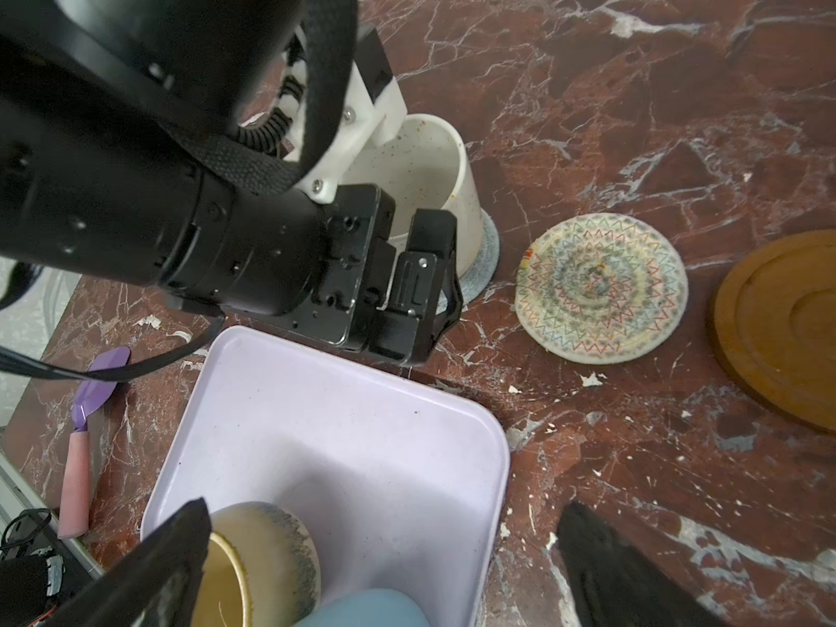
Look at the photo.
Input: Quick one: gripper-relative move to the beige-yellow cup, all three components, in cm? Round it. Leave out the unit. Count right and down and forward as positive.
Output: -7, +14, +6
